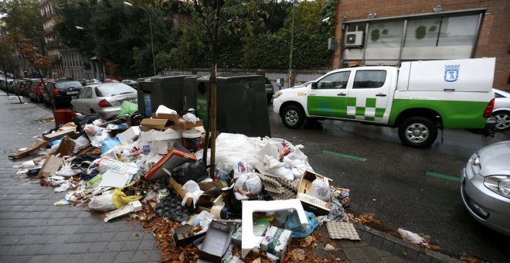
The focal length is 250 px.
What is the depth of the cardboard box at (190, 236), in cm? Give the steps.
Edge pixels: (174, 242), (206, 230)
Real span ≈ 34.1 cm
Span in the image = √((206 - 174)² + (242 - 230)²) = 34 px
Depth = focal length · real span / span in the image = 250 · 34.1 / 34 = 250.7 cm
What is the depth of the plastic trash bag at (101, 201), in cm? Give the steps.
Edge pixels: (87, 206), (113, 200)
Real span ≈ 33.1 cm
Span in the image = √((113 - 87)² + (206 - 200)²) = 27 px
Depth = focal length · real span / span in the image = 250 · 33.1 / 27 = 306.5 cm
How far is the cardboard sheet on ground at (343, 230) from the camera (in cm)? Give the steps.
Edge pixels: (327, 230), (357, 232)
Real span ≈ 33.4 cm
Span in the image = √((357 - 327)² + (232 - 230)²) = 30 px
Depth = focal length · real span / span in the image = 250 · 33.4 / 30 = 278.3 cm
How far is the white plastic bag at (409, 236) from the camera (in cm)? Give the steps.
Edge pixels: (397, 231), (424, 240)
Real span ≈ 32.1 cm
Span in the image = √((424 - 397)² + (240 - 231)²) = 28 px
Depth = focal length · real span / span in the image = 250 · 32.1 / 28 = 286.6 cm
